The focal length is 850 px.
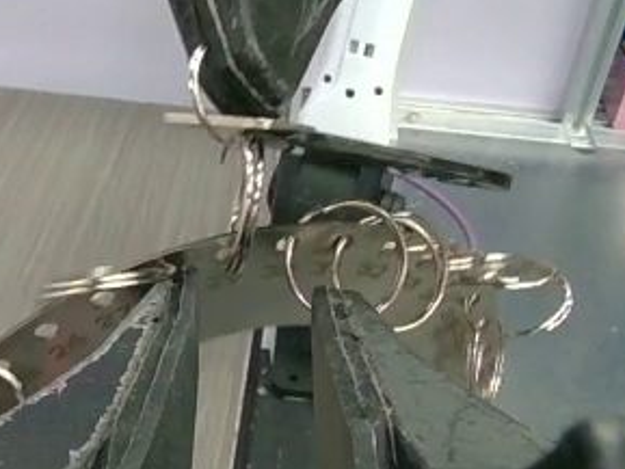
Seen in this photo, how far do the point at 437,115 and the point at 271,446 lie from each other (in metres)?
0.44

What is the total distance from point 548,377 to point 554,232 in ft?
0.56

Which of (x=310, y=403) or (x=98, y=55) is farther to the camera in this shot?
(x=98, y=55)

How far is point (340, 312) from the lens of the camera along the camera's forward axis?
124mm

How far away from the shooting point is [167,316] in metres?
0.12

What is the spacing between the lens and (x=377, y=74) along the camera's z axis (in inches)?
20.80

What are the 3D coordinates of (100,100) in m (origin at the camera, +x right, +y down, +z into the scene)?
(-0.216, -0.136, 0.851)

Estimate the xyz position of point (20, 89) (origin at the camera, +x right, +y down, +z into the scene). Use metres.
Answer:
(-0.299, -0.148, 0.852)

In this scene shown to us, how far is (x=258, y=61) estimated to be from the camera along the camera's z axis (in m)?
0.13

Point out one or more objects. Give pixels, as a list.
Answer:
- flat silvery spiky disc (29, 357)
- thin silvery ring (208, 104)

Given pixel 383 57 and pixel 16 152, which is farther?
pixel 16 152

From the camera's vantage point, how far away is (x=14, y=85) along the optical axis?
2.865ft

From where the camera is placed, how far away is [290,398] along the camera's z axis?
22.98 inches

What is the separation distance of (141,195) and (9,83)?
25.0 cm

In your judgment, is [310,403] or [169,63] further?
[169,63]

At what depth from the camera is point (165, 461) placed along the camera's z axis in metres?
0.10

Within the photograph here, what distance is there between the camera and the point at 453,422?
0.278 ft

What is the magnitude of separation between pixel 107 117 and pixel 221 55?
2.382 feet
